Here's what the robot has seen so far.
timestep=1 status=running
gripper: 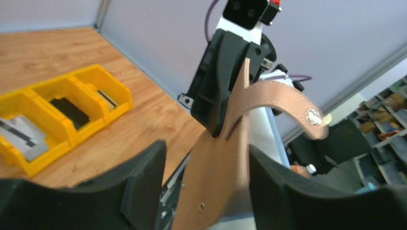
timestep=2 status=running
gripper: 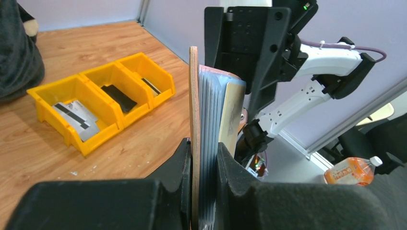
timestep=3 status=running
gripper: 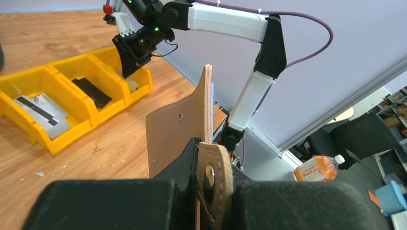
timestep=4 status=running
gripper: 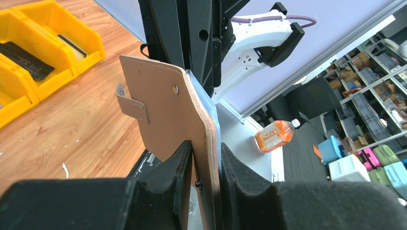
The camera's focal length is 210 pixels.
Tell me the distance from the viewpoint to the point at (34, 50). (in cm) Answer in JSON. {"answer_cm": 49}
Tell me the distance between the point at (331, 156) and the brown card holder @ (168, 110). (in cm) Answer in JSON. {"answer_cm": 414}
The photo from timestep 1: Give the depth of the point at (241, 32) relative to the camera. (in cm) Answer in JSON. {"answer_cm": 24}
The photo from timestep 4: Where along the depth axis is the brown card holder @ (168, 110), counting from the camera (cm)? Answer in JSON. {"answer_cm": 15}
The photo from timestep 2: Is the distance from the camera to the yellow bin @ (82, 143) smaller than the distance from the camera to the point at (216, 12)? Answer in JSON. {"answer": false}
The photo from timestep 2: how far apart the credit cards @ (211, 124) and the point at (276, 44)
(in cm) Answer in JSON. {"answer_cm": 13}
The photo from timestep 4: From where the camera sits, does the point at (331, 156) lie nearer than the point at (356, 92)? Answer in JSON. {"answer": true}
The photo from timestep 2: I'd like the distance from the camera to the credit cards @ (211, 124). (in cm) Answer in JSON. {"answer_cm": 13}
